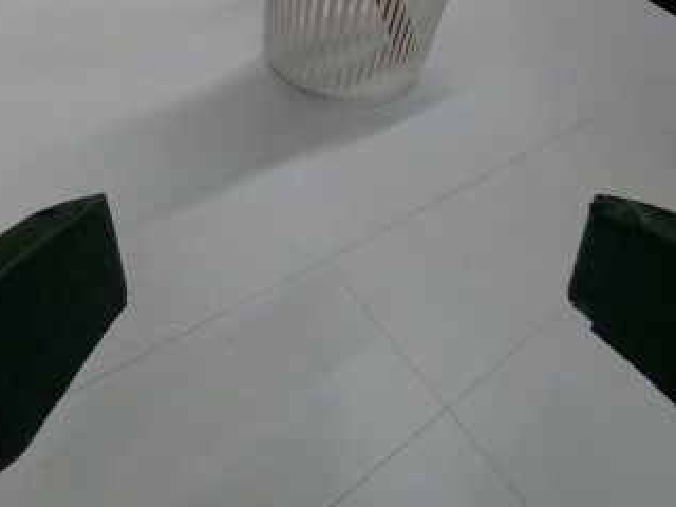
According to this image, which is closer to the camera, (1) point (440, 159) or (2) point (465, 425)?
(2) point (465, 425)

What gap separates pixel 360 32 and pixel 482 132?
11.6 centimetres

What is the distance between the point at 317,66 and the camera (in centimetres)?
29.8

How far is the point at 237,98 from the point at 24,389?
272 millimetres

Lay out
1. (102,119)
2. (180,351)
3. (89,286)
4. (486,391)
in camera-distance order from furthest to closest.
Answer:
1. (102,119)
2. (486,391)
3. (180,351)
4. (89,286)

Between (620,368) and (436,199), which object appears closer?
(620,368)

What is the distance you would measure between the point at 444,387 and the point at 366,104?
204 millimetres

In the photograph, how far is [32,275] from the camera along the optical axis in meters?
0.063

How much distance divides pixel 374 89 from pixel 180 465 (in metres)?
0.258

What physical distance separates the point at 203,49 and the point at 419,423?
0.947 ft

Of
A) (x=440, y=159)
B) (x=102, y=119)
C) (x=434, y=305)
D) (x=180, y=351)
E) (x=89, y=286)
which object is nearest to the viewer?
(x=89, y=286)

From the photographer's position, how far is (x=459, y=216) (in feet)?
0.921

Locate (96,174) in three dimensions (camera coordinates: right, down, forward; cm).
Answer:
(-13.2, -4.3, 24.1)

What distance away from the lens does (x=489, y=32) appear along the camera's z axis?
1.392 feet

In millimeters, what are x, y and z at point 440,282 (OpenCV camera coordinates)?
(55, 15, 249)

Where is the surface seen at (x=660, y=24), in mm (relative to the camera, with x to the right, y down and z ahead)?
(347, -248, 509)

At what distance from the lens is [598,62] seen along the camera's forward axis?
17.05 inches

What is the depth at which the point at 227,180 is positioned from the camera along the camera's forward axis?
0.849 feet

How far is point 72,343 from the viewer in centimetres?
7.1

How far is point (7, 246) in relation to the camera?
0.065 metres

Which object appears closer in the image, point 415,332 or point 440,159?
point 415,332

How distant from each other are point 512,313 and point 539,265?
43mm

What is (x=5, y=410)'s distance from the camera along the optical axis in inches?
2.27
